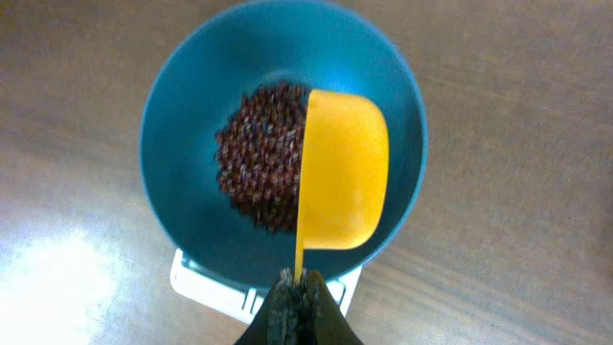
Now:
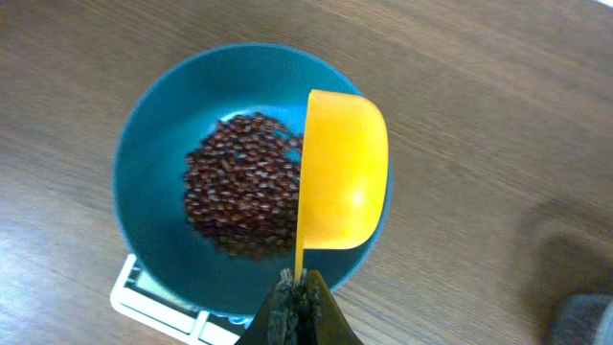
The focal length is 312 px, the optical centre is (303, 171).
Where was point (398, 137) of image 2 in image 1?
[446, 84]
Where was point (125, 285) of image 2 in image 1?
[182, 265]
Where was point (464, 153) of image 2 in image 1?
[533, 91]
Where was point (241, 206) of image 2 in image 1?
[274, 179]
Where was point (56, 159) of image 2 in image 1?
[111, 154]
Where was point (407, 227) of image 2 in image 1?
[465, 186]
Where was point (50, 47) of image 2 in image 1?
[93, 52]
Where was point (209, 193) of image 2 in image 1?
[241, 169]
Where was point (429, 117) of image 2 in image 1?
[483, 54]
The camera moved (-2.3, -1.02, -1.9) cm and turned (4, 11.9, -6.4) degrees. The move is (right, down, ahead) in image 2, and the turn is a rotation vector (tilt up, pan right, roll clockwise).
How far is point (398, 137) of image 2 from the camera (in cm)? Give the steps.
Match in image 1: (446, 84)
Lens distortion: small
Corrected for the turn = (446, 84) rotated by (-4, -11.9, 6.4) degrees = (379, 124)
Shift in x = 379 − 398 = -19 px
Pixels from centre = 379 − 303 = 76 px
Depth = (focal length × move right − pixels from centre × move ahead) / shift = (312 × (-2.3) − 76 × (-1.9)) / (-19) = (-717.6 − (-144.4)) / (-19) = -573.2 / (-19) = 30.2 cm
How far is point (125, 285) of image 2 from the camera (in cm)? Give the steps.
Match in image 1: (182, 265)
Lens distortion: small
Corrected for the turn = (182, 265) rotated by (-4, -11.9, 6.4) degrees = (82, 282)
Shift in x = 82 − 125 = -43 px
Pixels from centre = 82 − 303 = -221 px
Depth = (focal length × move right − pixels from centre × move ahead) / shift = (312 × (-2.3) − (-221) × (-1.9)) / (-43) = (-717.6 − 419.9) / (-43) = -1137.5 / (-43) = 26.5 cm
